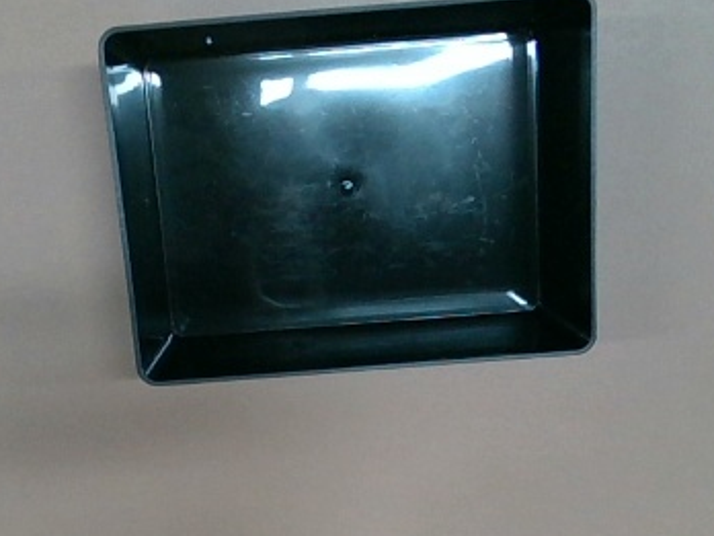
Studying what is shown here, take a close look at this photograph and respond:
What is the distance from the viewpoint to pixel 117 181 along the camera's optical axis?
54.9 centimetres

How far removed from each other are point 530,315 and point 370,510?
0.709ft

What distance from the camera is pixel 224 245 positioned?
64.2 centimetres

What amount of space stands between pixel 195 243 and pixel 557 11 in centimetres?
31.8

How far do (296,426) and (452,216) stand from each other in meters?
0.217

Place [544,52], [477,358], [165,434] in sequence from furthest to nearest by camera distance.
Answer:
[165,434], [544,52], [477,358]

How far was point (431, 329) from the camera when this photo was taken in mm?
640

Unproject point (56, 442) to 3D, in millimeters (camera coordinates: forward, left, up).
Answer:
(656, 259, -150)

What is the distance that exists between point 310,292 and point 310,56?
186 mm

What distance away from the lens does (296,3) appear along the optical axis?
2.024ft

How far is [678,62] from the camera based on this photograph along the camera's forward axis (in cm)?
64.3

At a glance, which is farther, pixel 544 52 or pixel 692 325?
pixel 692 325

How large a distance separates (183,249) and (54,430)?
0.194m

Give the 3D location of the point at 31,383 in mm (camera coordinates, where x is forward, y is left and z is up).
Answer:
(647, 276, -97)

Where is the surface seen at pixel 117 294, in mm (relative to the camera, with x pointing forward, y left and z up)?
(642, 198, -22)

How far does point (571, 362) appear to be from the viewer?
0.675 metres

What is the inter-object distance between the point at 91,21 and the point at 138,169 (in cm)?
12.2

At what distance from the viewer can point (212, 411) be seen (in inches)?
26.05

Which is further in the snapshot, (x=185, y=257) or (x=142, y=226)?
(x=185, y=257)

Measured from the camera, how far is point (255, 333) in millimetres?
651

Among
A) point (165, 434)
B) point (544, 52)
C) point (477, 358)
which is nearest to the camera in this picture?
point (477, 358)

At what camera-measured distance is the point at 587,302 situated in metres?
0.584
